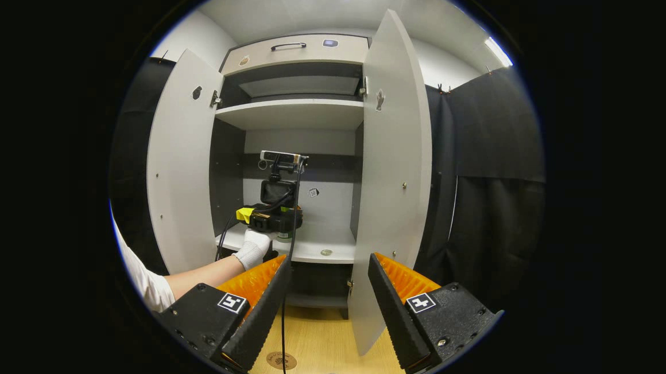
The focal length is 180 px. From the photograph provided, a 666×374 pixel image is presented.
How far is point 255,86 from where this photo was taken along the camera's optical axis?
54.9cm

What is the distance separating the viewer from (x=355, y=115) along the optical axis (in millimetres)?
490

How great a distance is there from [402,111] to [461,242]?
46.39 inches

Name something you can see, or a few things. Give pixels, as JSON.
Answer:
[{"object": "wooden table", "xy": [332, 345]}, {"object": "round coaster", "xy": [277, 360]}]

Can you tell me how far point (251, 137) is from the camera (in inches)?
27.60

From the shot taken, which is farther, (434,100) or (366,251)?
(434,100)

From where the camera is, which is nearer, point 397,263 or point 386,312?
point 386,312

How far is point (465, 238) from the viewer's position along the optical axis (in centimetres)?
85.3

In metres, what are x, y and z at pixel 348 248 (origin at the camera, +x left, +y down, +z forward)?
(-0.051, 0.224, 0.528)

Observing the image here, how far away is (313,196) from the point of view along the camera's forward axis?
2.421ft

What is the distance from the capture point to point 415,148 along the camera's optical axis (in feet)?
0.60

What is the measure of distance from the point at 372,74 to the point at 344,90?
35.9 centimetres

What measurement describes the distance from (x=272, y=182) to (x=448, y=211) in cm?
117.3

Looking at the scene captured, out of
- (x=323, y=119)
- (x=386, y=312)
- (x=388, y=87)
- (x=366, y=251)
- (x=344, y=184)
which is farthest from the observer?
(x=344, y=184)

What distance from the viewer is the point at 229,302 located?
56mm

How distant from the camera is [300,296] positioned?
0.48 metres

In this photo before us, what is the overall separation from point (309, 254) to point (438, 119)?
1279 millimetres

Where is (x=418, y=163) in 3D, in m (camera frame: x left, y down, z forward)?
(-0.096, -0.032, 0.175)
